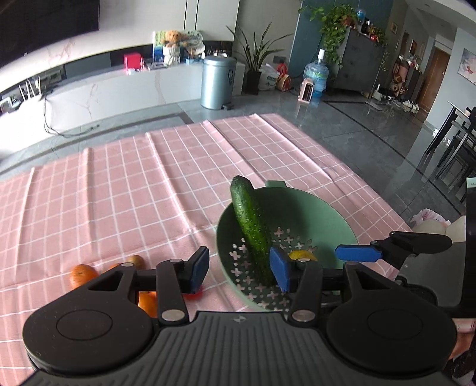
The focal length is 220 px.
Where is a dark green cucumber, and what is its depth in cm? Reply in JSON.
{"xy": [248, 212], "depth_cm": 27.8}
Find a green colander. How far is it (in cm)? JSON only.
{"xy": [300, 220], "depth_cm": 35.6}
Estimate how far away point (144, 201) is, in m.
0.384
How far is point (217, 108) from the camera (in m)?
1.627
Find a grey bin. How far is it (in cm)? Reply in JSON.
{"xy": [219, 69], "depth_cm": 139.0}
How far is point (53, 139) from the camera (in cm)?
116.6
